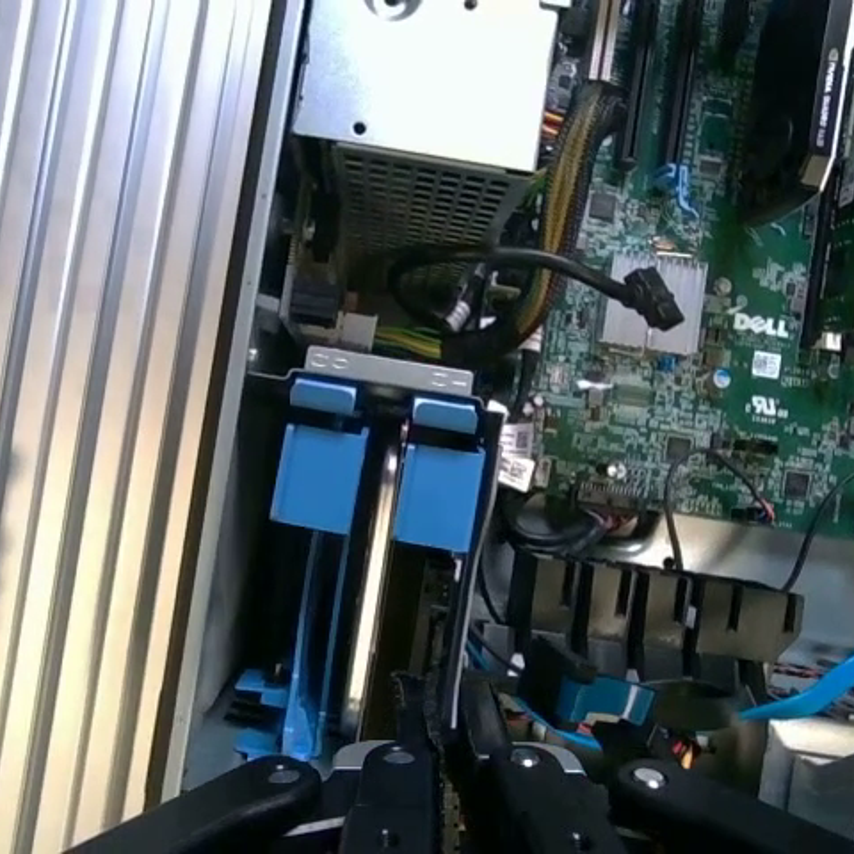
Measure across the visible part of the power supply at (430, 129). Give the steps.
True span ≈ 6.3 cm
Edge pixels: (292, 126), (539, 132)
Span in pixels = √((539 - 292)² + (132 - 126)²) = 247 px
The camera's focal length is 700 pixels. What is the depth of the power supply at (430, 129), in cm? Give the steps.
Distance from the camera = focal length × true span / span in pixels = 700 × 6.3 / 247 = 17.9 cm
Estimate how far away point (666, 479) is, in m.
0.309
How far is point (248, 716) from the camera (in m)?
0.227
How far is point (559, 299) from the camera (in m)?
0.327
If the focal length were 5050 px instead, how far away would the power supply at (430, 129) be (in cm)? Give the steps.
Distance from the camera = focal length × true span / span in pixels = 5050 × 6.3 / 247 = 128.8 cm
